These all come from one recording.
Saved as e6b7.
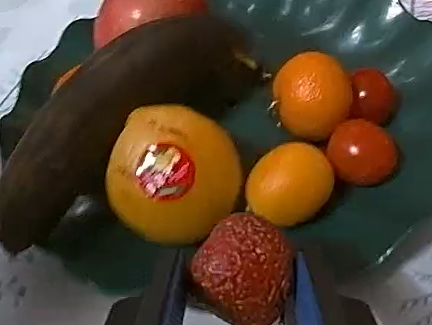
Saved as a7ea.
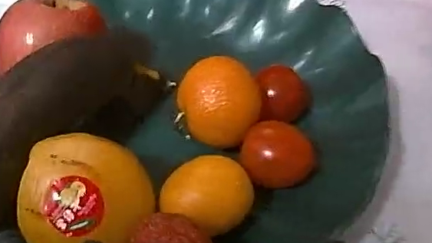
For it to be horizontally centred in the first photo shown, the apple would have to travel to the right.
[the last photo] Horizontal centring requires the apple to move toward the right.
